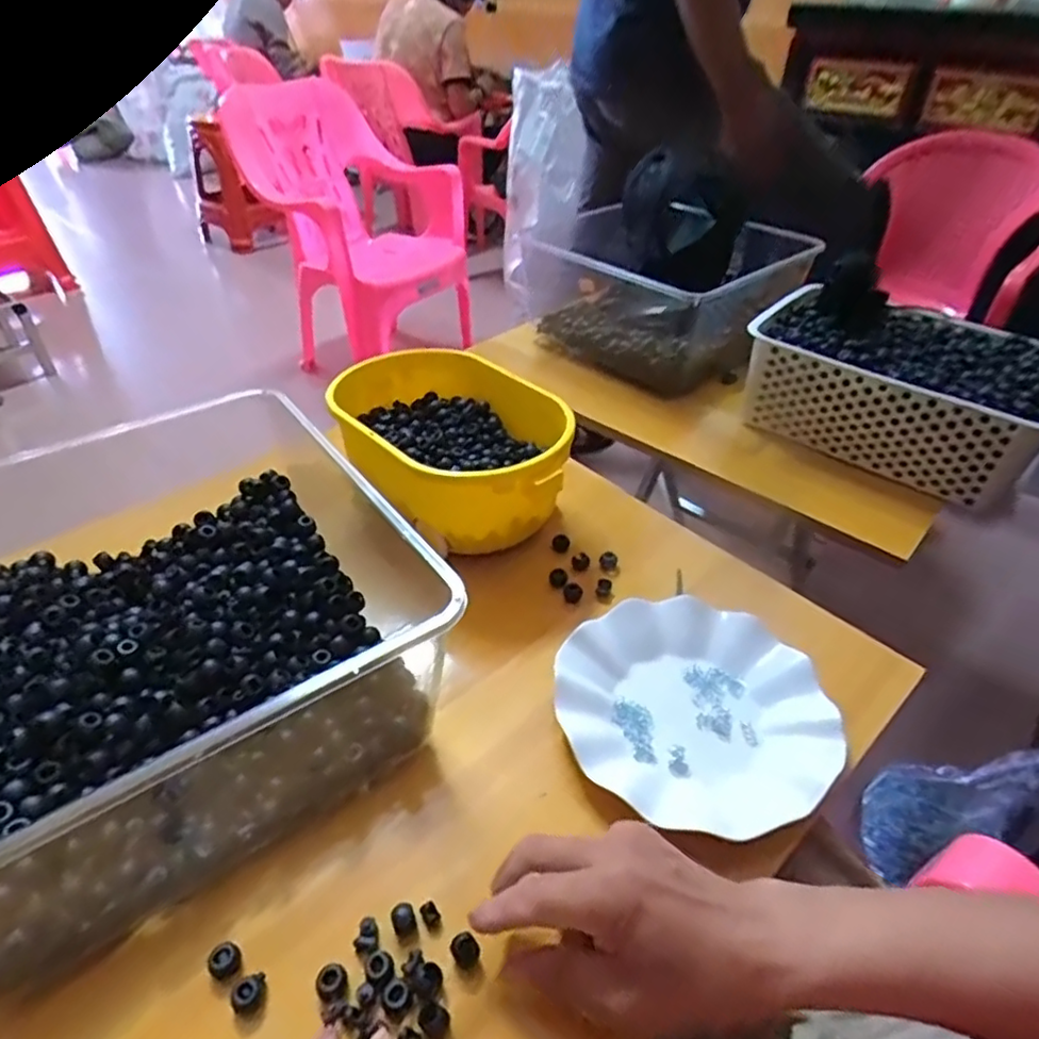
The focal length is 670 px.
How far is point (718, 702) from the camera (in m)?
0.446
